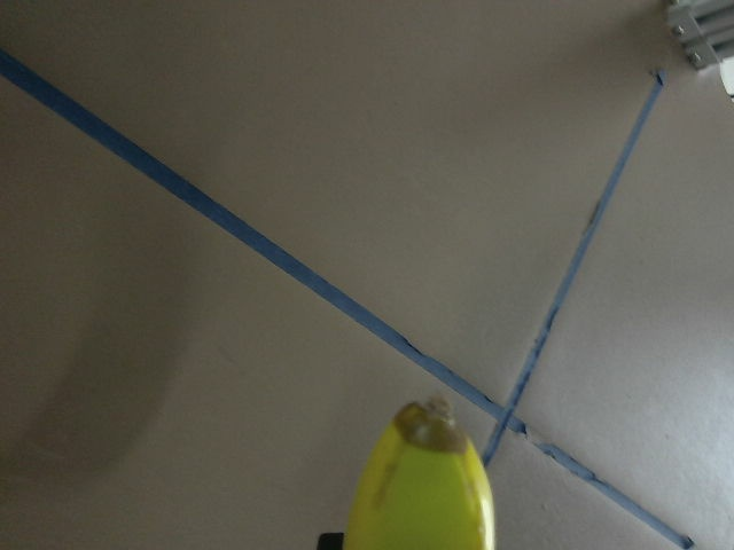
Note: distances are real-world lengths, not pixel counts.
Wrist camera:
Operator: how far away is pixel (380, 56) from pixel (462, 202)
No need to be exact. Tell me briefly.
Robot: Just about 0.11 m.
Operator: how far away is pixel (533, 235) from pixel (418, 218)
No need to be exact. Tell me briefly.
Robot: That's roughly 0.11 m.
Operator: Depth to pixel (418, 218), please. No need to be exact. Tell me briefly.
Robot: Approximately 0.36 m.
